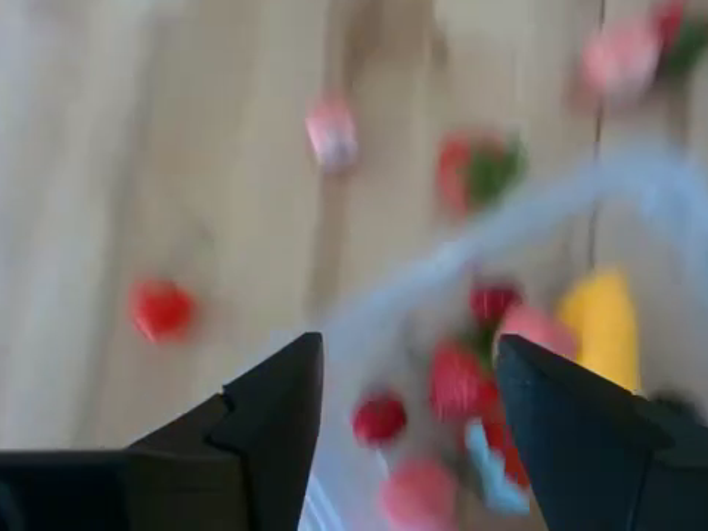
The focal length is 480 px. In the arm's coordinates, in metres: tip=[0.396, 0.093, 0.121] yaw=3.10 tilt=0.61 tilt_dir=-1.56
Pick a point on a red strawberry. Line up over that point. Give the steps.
Red strawberry: at (379, 421)
Where the gripper would land: (401, 377)
Error right in the picture ≈ -0.010 m
Error up in the picture ≈ -0.019 m
Picture right, in the arm's axes = (cos(yaw), sin(yaw)) = (cos(3.10), sin(3.10)) = (-0.999, 0.042)
Picture up, in the arm's axes = (-sin(yaw), cos(yaw)) = (-0.042, -0.999)
Move = error right × picture right + error up × picture up = -0.010 × (-0.999, 0.042) + (-0.019) × (-0.042, -0.999) = (0.011, 0.019) m
Target = tip + move = (0.396, 0.093) + (0.011, 0.019) = (0.407, 0.112) m
Length of the move = √(0.011² + 0.019²) = 0.022 m
Already lined up (within 0.02 m)? 0.022 ≥ 0.02, so no
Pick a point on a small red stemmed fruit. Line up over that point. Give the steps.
Small red stemmed fruit: at (162, 301)
Where the gripper would land: (401, 377)
Error right in the picture ≈ -0.110 m
Error up in the picture ≈ 0.034 m
Picture right, in the arm's axes = (cos(yaw), sin(yaw)) = (cos(3.10), sin(3.10)) = (-0.999, 0.042)
Picture up, in the arm's axes = (-sin(yaw), cos(yaw)) = (-0.042, -0.999)
Move = error right × picture right + error up × picture up = -0.110 × (-0.999, 0.042) + 0.034 × (-0.042, -0.999) = (0.108, -0.039) m
Target = tip + move = (0.396, 0.093) + (0.108, -0.039) = (0.504, 0.054) m
Length of the move = √(0.108² + (-0.039)²) = 0.115 m
Already lined up (within 0.02 m)? 0.115 ≥ 0.02, so no
